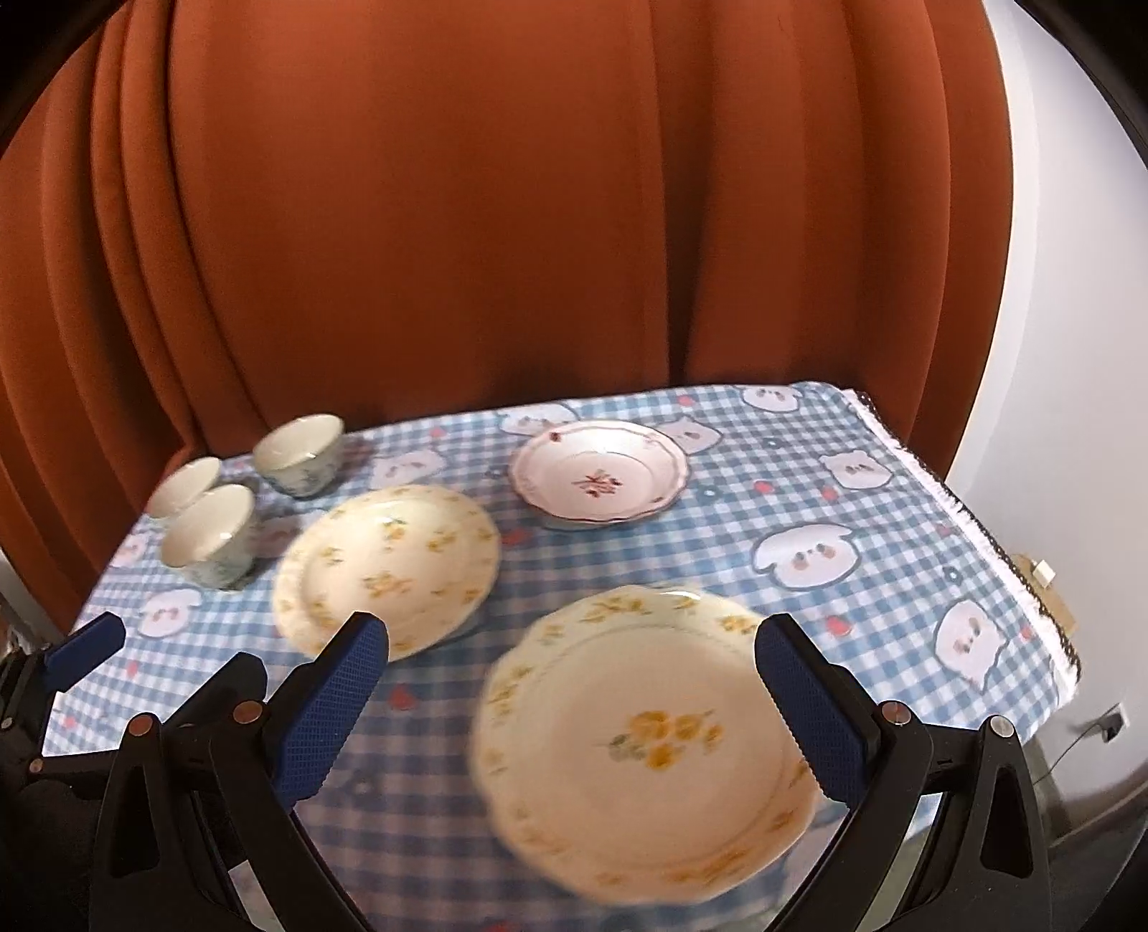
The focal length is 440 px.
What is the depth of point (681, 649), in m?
0.285
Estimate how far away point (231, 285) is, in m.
0.403
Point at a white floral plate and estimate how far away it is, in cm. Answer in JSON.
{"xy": [408, 555], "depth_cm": 38.1}
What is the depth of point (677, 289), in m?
0.536
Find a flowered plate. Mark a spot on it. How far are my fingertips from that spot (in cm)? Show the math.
Where the fingertips would meet: at (574, 613), depth ≈ 12.9 cm
Flowered plate: at (587, 474), depth ≈ 46.6 cm
Forward = object depth - fingertip depth = 46.6 - 12.9 = 33.7 cm
Right of the fingertips ≈ 1.7 cm
Down from the fingertips ≈ -5.5 cm
Distance = sqrt(forward^2 + right^2 + down^2) = sqrt(33.7^2 + 1.7^2 + (-5.5)^2) = 34.2 cm
